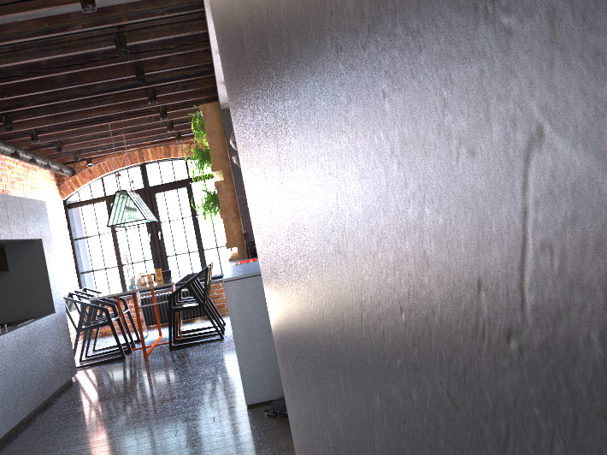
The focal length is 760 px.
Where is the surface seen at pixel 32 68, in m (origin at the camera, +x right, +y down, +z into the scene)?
(-2.11, -1.24, 5.85)

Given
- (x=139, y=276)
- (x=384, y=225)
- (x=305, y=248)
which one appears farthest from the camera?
(x=139, y=276)

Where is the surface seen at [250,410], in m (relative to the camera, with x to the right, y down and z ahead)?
(-0.34, 1.15, 4.82)

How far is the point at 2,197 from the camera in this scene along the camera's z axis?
6209mm

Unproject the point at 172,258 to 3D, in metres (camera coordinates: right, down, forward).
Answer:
(-8.28, 1.97, 47.75)

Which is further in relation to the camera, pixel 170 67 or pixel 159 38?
pixel 170 67

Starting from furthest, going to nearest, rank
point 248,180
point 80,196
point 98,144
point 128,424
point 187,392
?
point 80,196
point 98,144
point 187,392
point 128,424
point 248,180

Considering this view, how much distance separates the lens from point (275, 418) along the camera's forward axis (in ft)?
14.7

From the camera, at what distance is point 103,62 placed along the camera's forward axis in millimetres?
5894

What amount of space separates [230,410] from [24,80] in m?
3.38

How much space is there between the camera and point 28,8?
4.34 m

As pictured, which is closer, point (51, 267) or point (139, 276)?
point (51, 267)

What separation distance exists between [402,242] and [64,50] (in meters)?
5.57

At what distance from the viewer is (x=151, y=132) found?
393 inches

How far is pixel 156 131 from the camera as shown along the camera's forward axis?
10003 mm

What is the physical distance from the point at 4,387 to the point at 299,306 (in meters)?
5.20

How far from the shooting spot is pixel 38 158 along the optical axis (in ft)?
30.7

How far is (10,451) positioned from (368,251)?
5226 millimetres

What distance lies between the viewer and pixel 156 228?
11.3 m

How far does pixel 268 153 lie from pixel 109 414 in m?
5.06

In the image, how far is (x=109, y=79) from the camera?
6418 mm

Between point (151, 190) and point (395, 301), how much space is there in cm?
1128

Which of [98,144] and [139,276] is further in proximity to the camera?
[98,144]
